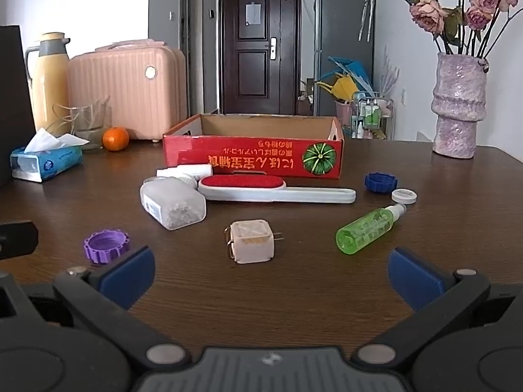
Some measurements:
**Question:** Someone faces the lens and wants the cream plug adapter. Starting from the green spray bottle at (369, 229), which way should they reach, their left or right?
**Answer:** right

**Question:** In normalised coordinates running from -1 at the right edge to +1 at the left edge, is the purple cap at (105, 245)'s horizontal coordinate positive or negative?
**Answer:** positive

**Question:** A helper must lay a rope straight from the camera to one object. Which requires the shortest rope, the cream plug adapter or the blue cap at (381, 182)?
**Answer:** the cream plug adapter

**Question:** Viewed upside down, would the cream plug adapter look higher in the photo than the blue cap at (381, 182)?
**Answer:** yes

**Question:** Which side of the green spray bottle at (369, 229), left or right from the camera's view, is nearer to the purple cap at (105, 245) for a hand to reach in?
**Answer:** left

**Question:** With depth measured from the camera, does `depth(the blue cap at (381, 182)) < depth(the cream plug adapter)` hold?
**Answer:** no

